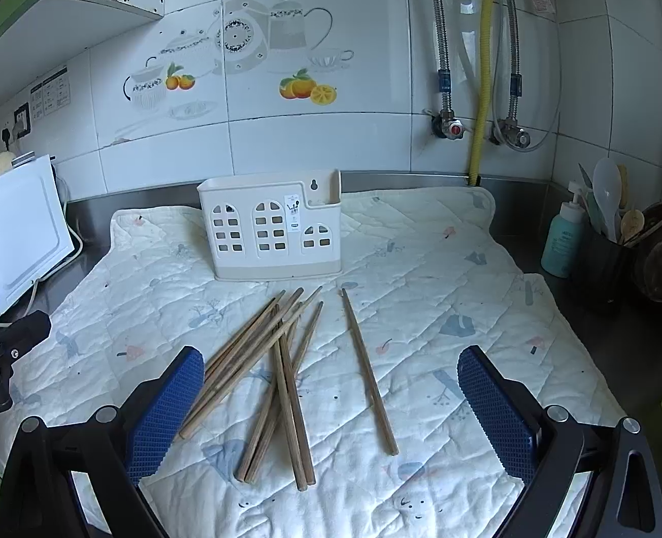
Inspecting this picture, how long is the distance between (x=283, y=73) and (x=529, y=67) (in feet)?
1.56

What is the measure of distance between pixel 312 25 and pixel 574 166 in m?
0.55

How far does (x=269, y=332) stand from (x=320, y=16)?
50.9 cm

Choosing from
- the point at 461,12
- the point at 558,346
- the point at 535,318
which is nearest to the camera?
the point at 558,346

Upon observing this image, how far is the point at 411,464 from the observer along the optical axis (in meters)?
0.20

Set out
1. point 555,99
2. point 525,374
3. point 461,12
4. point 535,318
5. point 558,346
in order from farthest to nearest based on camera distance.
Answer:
1. point 555,99
2. point 461,12
3. point 535,318
4. point 558,346
5. point 525,374

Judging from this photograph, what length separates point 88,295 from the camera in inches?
16.15

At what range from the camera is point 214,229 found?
0.41m

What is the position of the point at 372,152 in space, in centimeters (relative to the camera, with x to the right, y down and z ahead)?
(7.5, -20.9, 53.4)

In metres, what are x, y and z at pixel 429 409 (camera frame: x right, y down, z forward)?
(0.088, 0.126, 0.250)

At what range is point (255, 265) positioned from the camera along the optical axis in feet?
1.44

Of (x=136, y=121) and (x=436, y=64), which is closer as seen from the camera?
(x=436, y=64)

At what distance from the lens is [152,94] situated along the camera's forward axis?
1.535ft

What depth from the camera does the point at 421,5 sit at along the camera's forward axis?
385mm

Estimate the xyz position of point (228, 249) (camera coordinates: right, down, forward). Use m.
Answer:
(-0.146, -0.027, 0.427)

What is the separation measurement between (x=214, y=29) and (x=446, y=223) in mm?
566

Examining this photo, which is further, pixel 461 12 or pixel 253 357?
pixel 461 12

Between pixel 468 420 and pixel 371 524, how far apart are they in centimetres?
12.4

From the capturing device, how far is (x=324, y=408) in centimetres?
25.9

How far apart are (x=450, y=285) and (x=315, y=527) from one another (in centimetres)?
34.6

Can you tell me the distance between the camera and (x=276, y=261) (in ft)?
1.43

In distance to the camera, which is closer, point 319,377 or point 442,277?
point 319,377

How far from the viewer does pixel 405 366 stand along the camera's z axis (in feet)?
0.98
